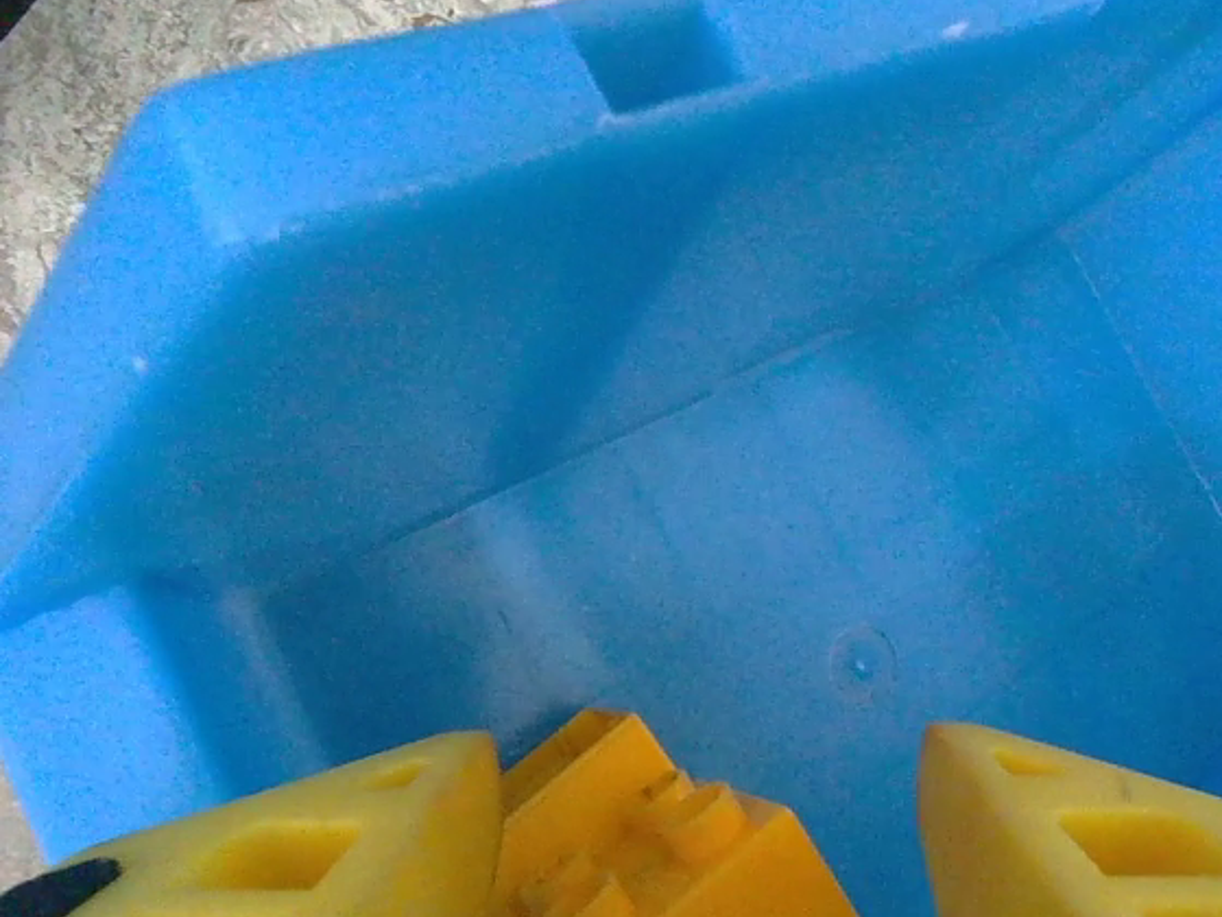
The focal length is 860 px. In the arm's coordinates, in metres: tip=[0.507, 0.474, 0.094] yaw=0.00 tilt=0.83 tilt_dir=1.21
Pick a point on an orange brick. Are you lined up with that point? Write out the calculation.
Orange brick: pixel (657, 883)
Spot straight below the gripper: (639, 762)
Error right in the image: about -0.003 m
Error up in the image: about -0.013 m
Image right, in the arm's axes = (cos(yaw), sin(yaw)) = (cos(0.00), sin(0.00)) = (1.000, 0.000)
Image up, in the arm's axes = (-sin(yaw), cos(yaw)) = (0.000, 1.000)
Move = error right * image right + error up * image up = -0.003 * (1.000, 0.000) + (-0.013) * (0.000, 1.000) = (-0.003, -0.013) m
Goal = tip + move = (0.507, 0.474) + (-0.003, -0.013) = (0.504, 0.461) m
Length of the move = sqrt((-0.003)^2 + (-0.013)^2) = 0.013 m
Lined up (within 0.02 m)? 0.013 < 0.02, so yes
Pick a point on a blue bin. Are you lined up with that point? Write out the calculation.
Blue bin: pixel (439, 208)
Spot straight below the gripper: (639, 762)
Error right in the image: about -0.034 m
Error up in the image: about 0.035 m
Image right, in the arm's axes = (cos(yaw), sin(yaw)) = (cos(0.00), sin(0.00)) = (1.000, 0.000)
Image up, in the arm's axes = (-sin(yaw), cos(yaw)) = (0.000, 1.000)
Move = error right * image right + error up * image up = -0.034 * (1.000, 0.000) + 0.035 * (0.000, 1.000) = (-0.034, 0.035) m
Goal = tip + move = (0.507, 0.474) + (-0.034, 0.035) = (0.473, 0.509) m
Length of the move = sqrt((-0.034)^2 + 0.035^2) = 0.049 m
Lined up (within 0.02 m)? 0.049 >= 0.02, so no
